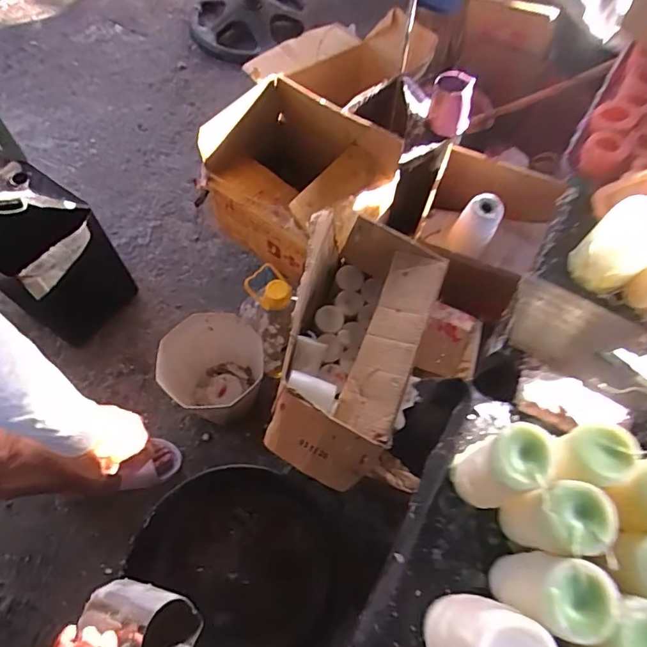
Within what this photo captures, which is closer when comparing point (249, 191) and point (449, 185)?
point (249, 191)

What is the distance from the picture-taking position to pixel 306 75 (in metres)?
1.400

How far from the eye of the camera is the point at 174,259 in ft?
4.326

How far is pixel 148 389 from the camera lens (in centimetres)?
116.8

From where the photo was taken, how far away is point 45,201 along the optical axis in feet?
3.252

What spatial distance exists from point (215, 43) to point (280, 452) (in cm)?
145.8

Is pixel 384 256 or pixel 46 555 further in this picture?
pixel 46 555

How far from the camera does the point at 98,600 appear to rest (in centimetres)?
55.9

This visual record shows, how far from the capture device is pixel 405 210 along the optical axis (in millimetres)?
1228

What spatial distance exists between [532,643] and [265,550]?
0.857 m

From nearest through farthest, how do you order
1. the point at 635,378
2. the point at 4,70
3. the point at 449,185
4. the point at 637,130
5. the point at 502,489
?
the point at 502,489 → the point at 635,378 → the point at 637,130 → the point at 449,185 → the point at 4,70

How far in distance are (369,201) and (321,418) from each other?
51.2 cm

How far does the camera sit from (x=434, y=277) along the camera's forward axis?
846 mm

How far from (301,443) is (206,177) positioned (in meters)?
0.612

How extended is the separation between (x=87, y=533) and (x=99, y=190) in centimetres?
92.2

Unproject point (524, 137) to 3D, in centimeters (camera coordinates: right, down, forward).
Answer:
(60.3, -55.8, 144.8)

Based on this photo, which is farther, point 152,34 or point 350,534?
point 152,34

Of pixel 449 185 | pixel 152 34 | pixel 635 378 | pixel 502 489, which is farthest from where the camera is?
pixel 152 34

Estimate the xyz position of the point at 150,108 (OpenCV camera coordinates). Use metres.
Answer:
(-0.547, -0.681, 1.529)

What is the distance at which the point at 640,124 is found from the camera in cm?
62.0

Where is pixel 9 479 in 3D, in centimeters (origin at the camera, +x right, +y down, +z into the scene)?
(-49.4, 24.5, 76.0)

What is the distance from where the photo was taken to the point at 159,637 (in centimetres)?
54.5

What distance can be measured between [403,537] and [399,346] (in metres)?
0.387
